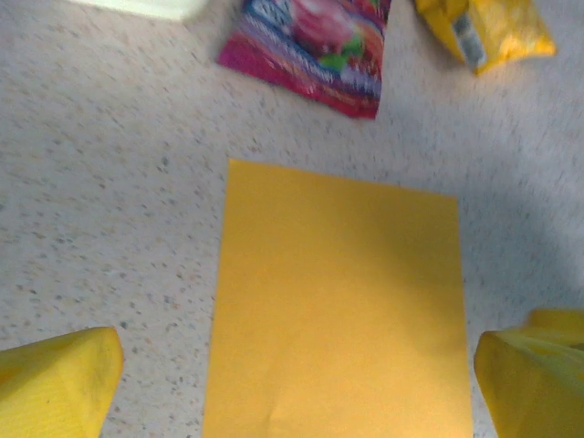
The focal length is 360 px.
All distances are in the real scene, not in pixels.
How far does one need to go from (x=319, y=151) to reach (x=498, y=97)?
0.698ft

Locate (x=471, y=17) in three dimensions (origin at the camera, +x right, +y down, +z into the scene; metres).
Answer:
(0.159, -0.178, 0.312)

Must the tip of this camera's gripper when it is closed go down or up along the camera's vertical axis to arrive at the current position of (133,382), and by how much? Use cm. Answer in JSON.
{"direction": "down", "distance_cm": 6.0}

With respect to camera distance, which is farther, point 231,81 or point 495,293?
point 495,293

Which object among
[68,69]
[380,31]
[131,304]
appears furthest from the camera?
[380,31]

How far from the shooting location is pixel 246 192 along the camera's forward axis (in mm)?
248

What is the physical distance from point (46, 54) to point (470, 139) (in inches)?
13.42

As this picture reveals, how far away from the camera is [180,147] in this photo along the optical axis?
0.792ft

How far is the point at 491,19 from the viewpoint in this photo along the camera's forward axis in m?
0.317

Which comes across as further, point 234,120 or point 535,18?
point 535,18

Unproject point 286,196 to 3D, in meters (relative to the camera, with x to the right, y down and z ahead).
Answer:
(-0.004, -0.016, 0.257)

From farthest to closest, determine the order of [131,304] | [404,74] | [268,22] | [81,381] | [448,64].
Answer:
[448,64], [404,74], [268,22], [131,304], [81,381]

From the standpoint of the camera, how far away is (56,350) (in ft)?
0.251

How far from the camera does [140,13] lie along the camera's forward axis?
0.252 metres

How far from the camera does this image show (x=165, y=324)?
213 millimetres

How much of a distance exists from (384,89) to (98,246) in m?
0.255

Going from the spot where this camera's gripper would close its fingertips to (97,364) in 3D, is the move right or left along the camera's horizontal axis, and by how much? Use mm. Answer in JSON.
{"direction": "left", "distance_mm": 48}

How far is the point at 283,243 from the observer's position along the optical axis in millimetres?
248

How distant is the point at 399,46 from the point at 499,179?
0.506 feet

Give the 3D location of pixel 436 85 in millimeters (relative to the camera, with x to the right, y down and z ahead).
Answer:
(135, -124, 329)

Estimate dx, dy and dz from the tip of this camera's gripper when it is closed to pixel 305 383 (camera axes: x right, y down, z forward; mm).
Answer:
(7, 73, 137)

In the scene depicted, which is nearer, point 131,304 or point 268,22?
point 131,304

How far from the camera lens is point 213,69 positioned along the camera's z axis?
0.862 feet

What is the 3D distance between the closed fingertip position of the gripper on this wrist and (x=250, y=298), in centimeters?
14.3

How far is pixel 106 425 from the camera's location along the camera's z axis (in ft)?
0.632

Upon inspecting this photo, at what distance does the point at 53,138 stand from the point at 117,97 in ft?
0.157

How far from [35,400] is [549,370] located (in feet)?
0.323
